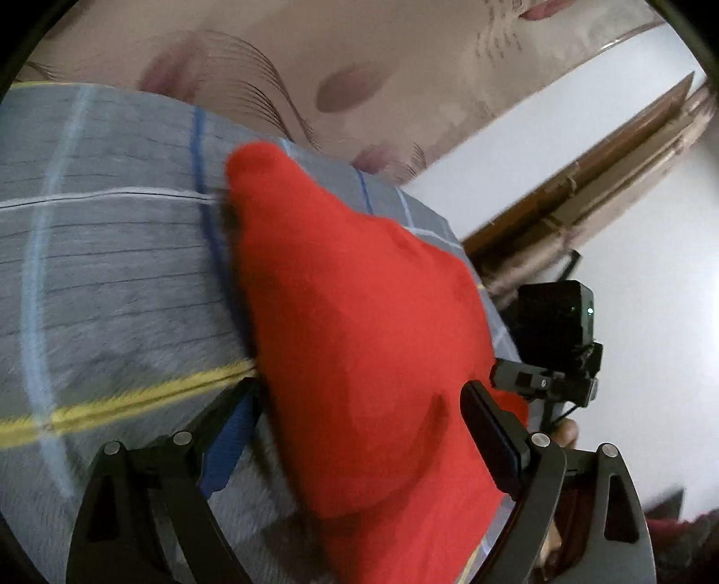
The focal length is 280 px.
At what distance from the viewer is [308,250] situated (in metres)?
0.110

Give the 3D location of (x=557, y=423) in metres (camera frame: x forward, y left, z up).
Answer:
(0.207, -0.198, -0.121)

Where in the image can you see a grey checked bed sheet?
(113, 278)

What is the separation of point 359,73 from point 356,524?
32.2cm

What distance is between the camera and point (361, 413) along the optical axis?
0.335 feet

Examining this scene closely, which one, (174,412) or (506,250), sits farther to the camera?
(506,250)

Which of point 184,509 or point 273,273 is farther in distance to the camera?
point 273,273

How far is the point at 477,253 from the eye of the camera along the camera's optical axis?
42.93 inches

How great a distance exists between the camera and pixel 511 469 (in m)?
0.066

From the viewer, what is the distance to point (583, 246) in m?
1.210

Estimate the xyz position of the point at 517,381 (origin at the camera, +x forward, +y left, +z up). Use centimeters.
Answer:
(14.8, -9.8, -4.8)

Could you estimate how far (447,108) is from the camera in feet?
0.917

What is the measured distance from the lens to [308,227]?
0.116m

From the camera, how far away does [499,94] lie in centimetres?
26.8

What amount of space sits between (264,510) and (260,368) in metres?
0.066

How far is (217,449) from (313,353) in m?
0.051

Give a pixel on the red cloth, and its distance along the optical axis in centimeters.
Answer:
(354, 341), 10.6 centimeters

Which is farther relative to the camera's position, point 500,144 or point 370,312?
point 500,144

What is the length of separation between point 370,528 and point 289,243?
127 mm
